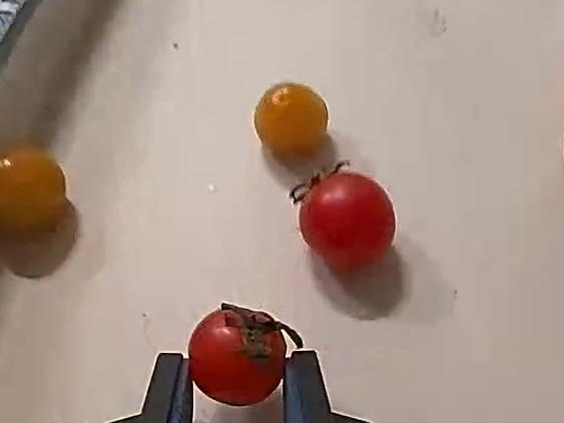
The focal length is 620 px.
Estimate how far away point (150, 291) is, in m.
0.150
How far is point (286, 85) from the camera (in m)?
0.157
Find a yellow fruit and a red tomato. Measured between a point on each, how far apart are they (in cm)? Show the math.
Yellow fruit: pixel (23, 184), depth ≈ 14.9 cm
Red tomato: pixel (346, 212), depth ≈ 13.6 cm
Gap in the image plane ≈ 7.8 cm
Depth gap = 14.9 - 13.6 = 1.3 cm
Straight-line distance = √(gap in the image plane² + depth gap²) = √(7.8² + 1.3²) = 7.9 cm
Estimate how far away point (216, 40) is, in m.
0.197
